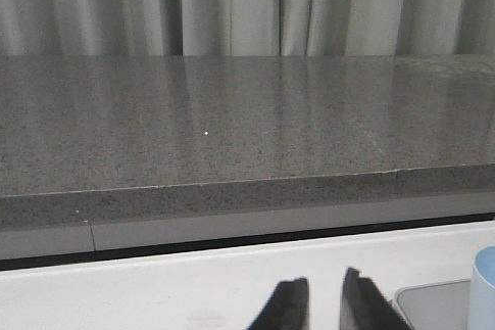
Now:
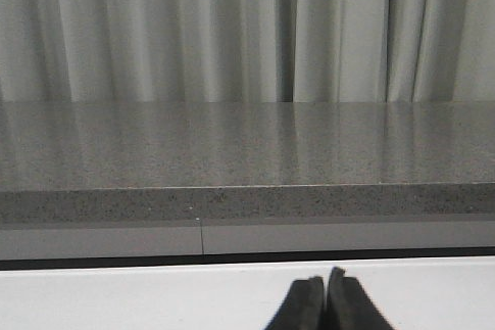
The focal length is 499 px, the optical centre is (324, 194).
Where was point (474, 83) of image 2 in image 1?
[365, 36]
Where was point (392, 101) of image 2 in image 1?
[286, 56]
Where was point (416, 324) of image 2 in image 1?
hidden
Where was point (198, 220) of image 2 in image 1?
[86, 221]
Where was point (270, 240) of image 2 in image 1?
[164, 234]
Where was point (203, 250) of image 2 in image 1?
[94, 247]
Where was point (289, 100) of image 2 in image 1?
[178, 52]
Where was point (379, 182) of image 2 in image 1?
[268, 176]
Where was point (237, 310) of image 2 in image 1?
[134, 313]
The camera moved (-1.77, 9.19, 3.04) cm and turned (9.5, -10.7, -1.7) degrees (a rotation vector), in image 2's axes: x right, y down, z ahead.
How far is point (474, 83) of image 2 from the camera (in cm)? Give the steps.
Same point in image 1: (365, 36)
Lens distortion: small
Corrected for the turn = (365, 36) rotated by (-9.5, 10.7, 1.7) degrees = (462, 122)
Shift in y = 122 - 83 = 39 px
Pixels from centre = 122 - 194 = -72 px
Depth = (focal length · move down - pixels from centre · move ahead) / shift = (499 · 9.19 - (-72) · 3.04) / 39 = (4585.81 - (-218.88)) / 39 = 4804.69 / 39 = 123.2 cm
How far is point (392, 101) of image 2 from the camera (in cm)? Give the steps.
Same point in image 1: (286, 56)
Lens distortion: small
Corrected for the turn = (286, 56) rotated by (-9.5, 10.7, 1.7) degrees = (382, 142)
Shift in y = 142 - 101 = 41 px
Pixels from centre = 142 - 194 = -52 px
Depth = (focal length · move down - pixels from centre · move ahead) / shift = (499 · 9.19 - (-52) · 3.04) / 41 = (4585.81 - (-158.08)) / 41 = 4743.89 / 41 = 115.7 cm
